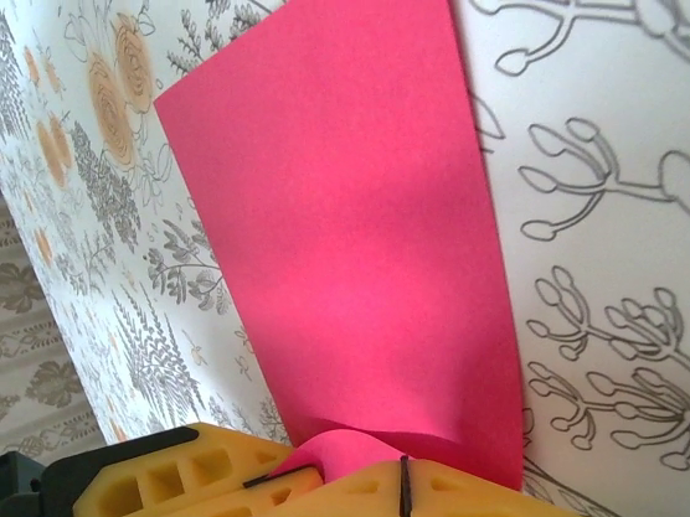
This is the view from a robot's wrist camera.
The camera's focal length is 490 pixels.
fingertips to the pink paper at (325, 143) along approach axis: 3.3 cm
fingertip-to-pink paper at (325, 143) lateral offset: Left 1.6 cm
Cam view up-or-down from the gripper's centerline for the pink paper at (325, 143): Up
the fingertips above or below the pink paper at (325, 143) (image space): Below
